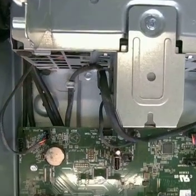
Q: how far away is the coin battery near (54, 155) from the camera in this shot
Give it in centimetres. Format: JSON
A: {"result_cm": 23.6}
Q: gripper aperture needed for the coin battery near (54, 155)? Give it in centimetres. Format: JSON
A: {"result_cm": 2.1}
